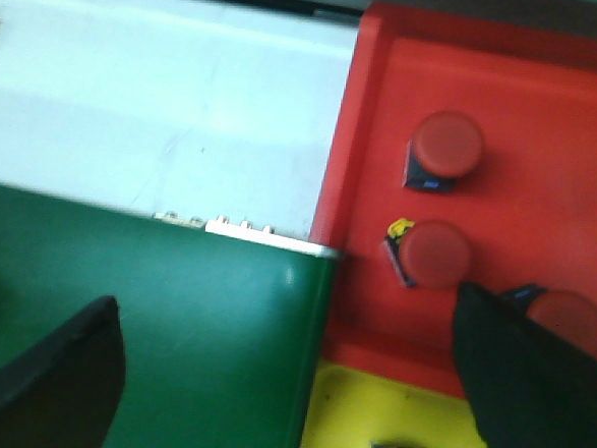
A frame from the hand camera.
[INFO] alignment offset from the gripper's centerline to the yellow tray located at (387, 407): Right: 6 cm, down: 17 cm
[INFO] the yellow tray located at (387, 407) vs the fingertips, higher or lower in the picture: Lower
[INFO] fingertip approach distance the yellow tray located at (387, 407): 16 cm
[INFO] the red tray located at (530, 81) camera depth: 35 cm
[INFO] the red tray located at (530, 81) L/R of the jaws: Right
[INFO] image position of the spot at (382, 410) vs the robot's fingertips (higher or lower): Lower
